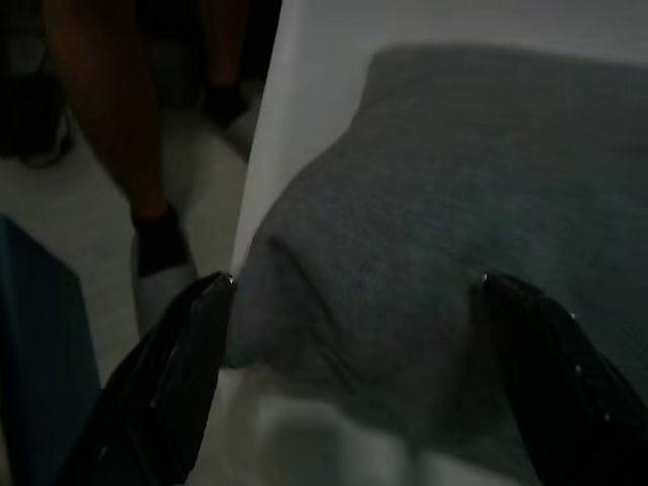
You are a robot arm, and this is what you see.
Q1. The pillow near (455,214) — depth?
A1. 11.8 cm.

Q2. For the surface at (181,45) and the surface at (432,177), which is farther from the camera?
A2. The surface at (181,45).

Q3. In this picture, how far from the camera is the surface at (517,372)?
A3. 9.0 cm.

Q4. What's the z-distance of the surface at (584,223) from the camera?
A4. 12.2 cm.

Q5. What is the distance between the camera and the surface at (368,435)?
A5. 18.4 cm.

Q6. Along the viewing direction, how far away is the surface at (325,279)?
A6. 11.2 cm.

